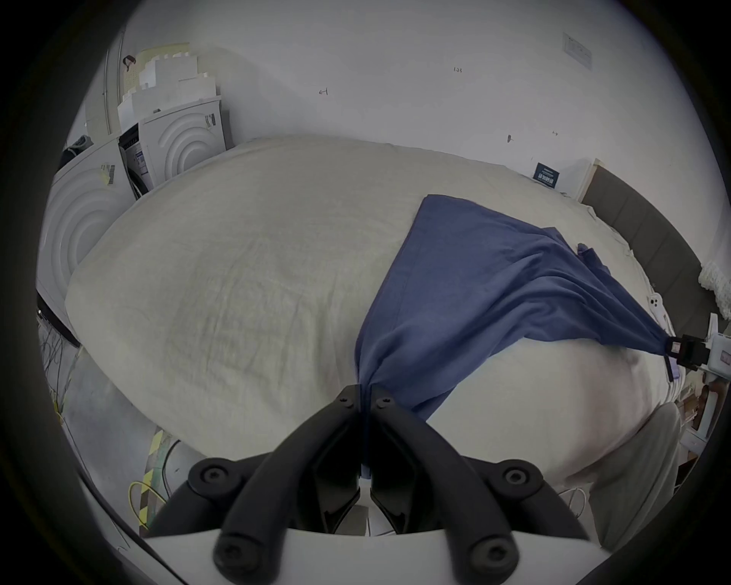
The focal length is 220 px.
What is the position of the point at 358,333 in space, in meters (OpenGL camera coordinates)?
(-0.008, -0.040, -0.214)

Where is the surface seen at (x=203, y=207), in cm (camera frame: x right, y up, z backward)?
(-36.8, 19.4, -37.4)

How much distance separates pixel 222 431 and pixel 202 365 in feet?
0.24

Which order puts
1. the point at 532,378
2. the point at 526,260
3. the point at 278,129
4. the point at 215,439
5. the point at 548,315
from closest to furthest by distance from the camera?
the point at 215,439 → the point at 532,378 → the point at 548,315 → the point at 526,260 → the point at 278,129

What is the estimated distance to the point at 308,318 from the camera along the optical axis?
0.726 ft

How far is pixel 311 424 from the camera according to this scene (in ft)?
0.23

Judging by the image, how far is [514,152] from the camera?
818mm

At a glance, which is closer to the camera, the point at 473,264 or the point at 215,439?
the point at 215,439

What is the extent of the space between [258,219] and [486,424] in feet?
1.42

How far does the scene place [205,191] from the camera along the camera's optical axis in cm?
43.1

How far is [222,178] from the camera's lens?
1.582 ft

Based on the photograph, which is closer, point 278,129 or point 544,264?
point 544,264

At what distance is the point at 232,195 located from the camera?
40.3 centimetres

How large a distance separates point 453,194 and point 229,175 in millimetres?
635

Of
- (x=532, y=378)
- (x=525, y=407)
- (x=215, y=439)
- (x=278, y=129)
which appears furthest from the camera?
(x=278, y=129)

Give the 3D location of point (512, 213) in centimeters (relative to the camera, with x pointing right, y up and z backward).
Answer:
(37.3, 20.4, -44.4)

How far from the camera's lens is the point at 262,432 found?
0.14 m

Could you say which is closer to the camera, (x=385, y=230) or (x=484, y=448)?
(x=484, y=448)

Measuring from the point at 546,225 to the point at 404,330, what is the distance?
1.847 ft

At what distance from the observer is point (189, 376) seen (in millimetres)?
163

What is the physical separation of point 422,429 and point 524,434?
0.613 feet

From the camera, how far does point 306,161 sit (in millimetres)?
561

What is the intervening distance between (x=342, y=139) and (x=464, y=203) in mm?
757
